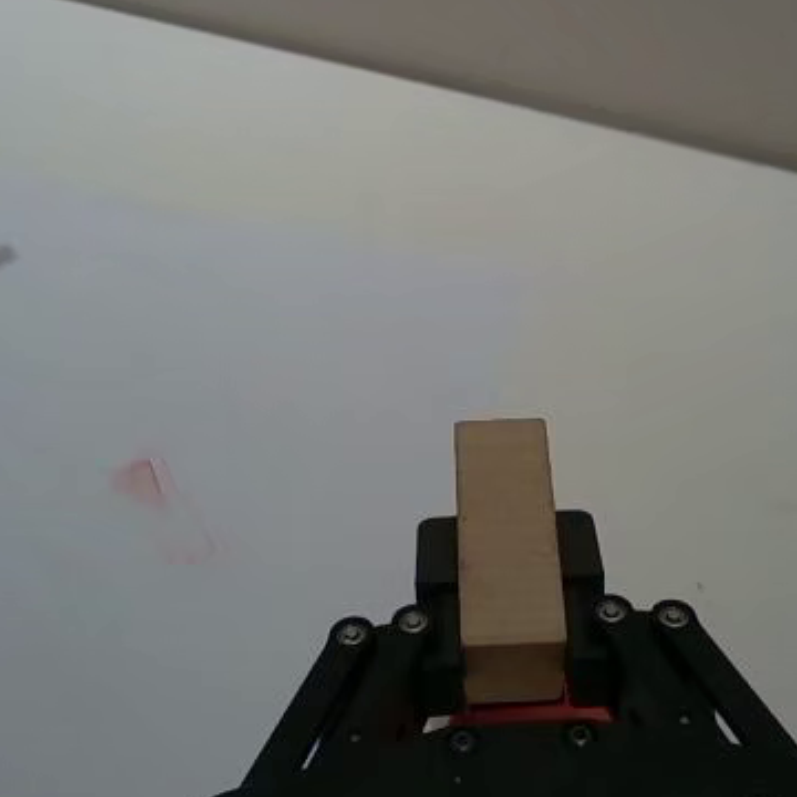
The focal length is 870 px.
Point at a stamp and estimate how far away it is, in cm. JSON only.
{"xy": [505, 519], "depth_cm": 15.6}
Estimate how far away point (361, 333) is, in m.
0.288
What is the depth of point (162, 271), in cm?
29.7
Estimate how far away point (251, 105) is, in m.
0.372
